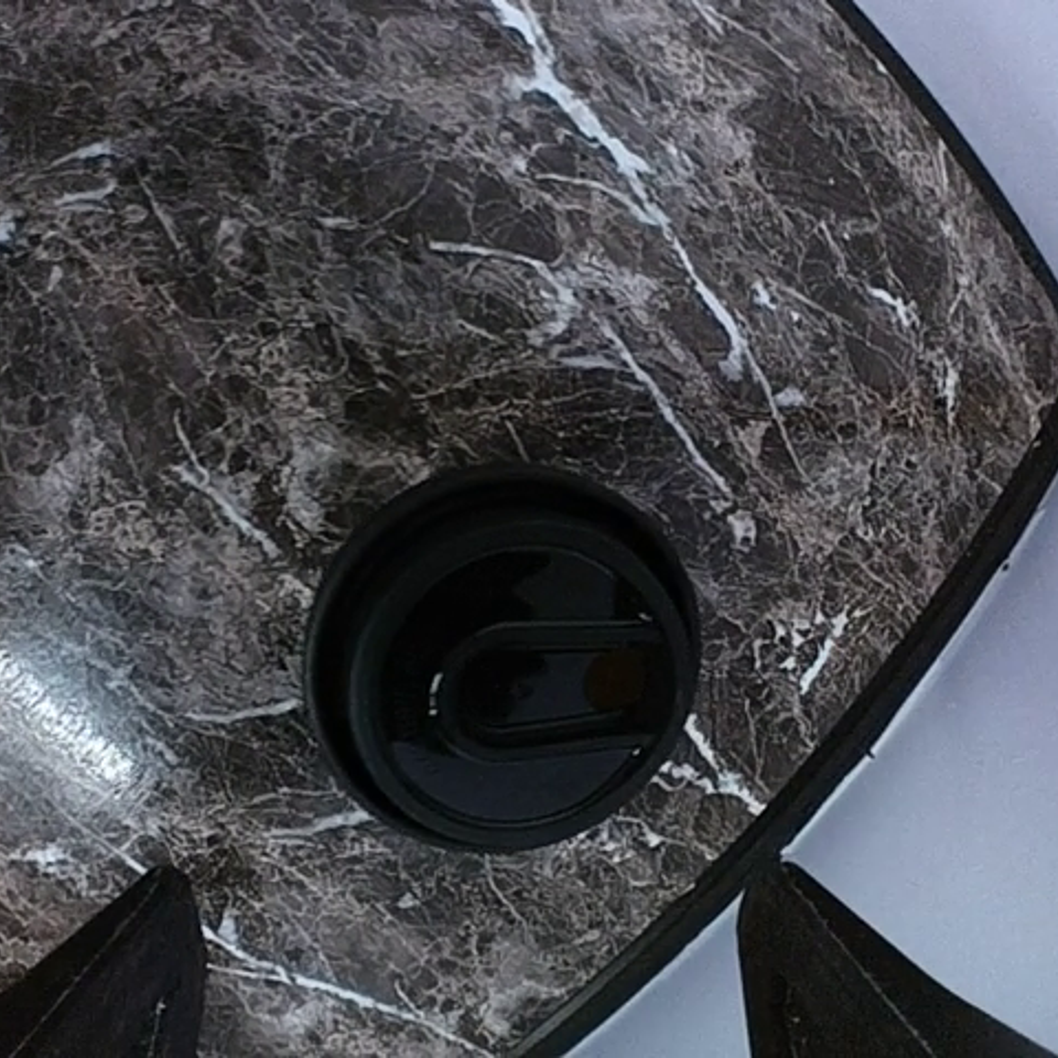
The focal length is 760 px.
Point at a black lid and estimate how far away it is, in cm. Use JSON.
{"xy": [503, 644], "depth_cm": 14.5}
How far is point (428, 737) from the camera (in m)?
0.146
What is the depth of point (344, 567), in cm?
15.0
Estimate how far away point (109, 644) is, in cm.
25.0
